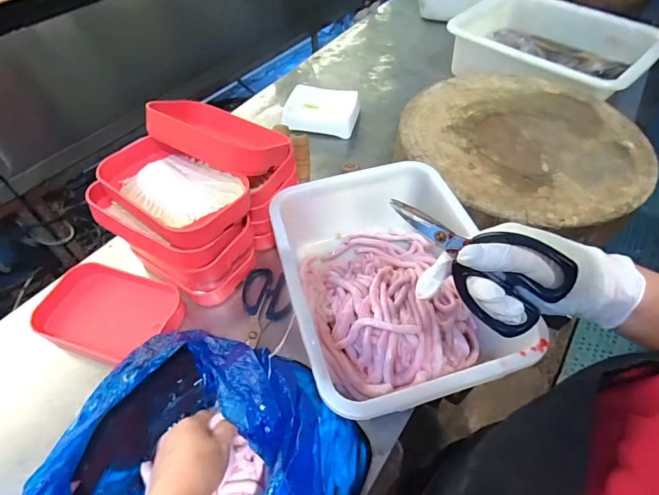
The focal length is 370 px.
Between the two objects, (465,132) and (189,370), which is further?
(465,132)

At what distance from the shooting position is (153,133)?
0.506 metres

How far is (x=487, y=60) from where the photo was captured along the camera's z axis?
823 mm

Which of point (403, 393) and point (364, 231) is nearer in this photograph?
point (403, 393)

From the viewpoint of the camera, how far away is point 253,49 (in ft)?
6.057

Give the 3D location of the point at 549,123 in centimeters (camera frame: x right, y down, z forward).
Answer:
(39.5, -22.2, 67.1)

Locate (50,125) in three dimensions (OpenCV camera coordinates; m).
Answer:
(-0.997, -0.434, 1.336)

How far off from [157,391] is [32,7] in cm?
95.5

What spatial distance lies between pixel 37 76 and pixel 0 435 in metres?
1.229

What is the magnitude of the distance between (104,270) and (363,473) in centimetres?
46.1

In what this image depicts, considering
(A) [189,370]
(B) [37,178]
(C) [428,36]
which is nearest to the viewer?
(A) [189,370]

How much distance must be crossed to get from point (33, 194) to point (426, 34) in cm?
124.4

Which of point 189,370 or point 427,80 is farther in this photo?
point 427,80

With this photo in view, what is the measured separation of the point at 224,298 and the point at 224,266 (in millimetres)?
75

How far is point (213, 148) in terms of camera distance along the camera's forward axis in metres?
0.470

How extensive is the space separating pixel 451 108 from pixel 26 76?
133.3cm

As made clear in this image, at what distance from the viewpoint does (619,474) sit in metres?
0.185

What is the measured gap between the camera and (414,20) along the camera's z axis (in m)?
1.177

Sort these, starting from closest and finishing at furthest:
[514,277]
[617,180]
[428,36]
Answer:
[514,277] → [617,180] → [428,36]

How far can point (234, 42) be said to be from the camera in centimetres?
173.7

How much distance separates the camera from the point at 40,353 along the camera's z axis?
0.514 metres

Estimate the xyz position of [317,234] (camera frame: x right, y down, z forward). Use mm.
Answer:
(-20, -21, 607)

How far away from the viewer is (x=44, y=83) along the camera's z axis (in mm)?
1249
